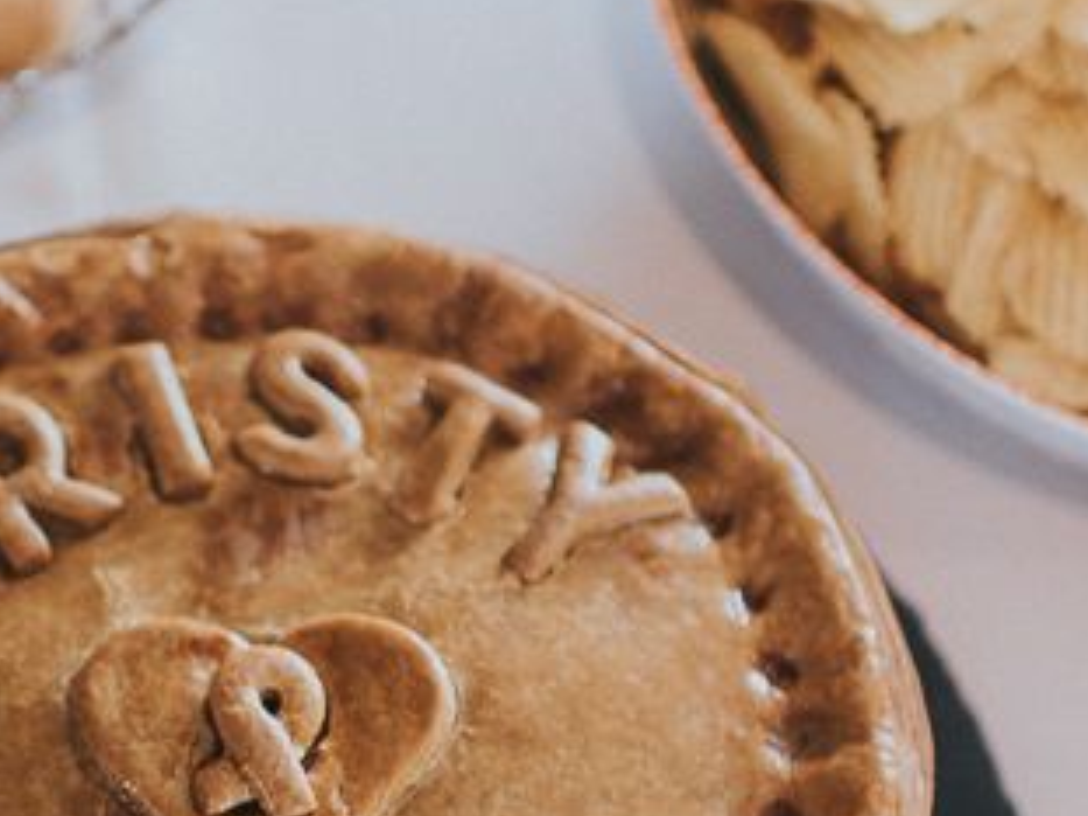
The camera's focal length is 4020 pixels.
What's the depth to the pastry heart shape, in inches? 30.7 inches
